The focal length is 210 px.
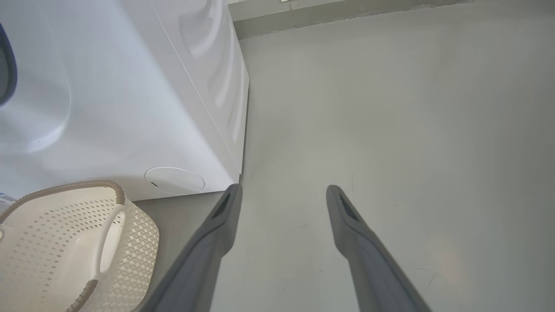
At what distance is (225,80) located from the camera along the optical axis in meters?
0.423

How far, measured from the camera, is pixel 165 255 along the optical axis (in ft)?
1.307

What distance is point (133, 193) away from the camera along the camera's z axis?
0.434 metres

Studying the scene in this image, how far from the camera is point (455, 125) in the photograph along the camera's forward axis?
43.8 centimetres

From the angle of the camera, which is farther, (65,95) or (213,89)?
(213,89)

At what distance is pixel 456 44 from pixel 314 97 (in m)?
0.450

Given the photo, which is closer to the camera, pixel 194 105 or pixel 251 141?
pixel 194 105

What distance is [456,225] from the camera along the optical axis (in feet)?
1.089

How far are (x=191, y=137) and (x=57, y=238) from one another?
1.395 ft

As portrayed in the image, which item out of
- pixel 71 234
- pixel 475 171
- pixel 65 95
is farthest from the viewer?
pixel 71 234

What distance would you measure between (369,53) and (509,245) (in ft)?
1.849

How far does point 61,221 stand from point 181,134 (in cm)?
38.4

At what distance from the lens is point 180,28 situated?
0.267 meters

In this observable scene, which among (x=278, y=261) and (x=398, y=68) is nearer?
(x=278, y=261)

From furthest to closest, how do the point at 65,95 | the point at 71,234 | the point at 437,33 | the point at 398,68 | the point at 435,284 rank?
the point at 437,33
the point at 398,68
the point at 71,234
the point at 435,284
the point at 65,95

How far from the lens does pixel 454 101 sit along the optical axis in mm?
477

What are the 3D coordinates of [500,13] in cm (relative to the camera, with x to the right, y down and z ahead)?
(73.8, -46.7, 64.9)

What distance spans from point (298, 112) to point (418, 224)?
353 millimetres

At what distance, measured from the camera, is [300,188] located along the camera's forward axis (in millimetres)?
425

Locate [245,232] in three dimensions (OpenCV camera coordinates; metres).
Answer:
(-0.058, 0.146, 0.395)

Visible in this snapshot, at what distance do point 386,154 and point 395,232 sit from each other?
15.8 cm

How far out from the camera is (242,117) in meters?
0.519

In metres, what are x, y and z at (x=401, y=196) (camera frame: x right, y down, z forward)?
(0.221, 0.076, 0.376)
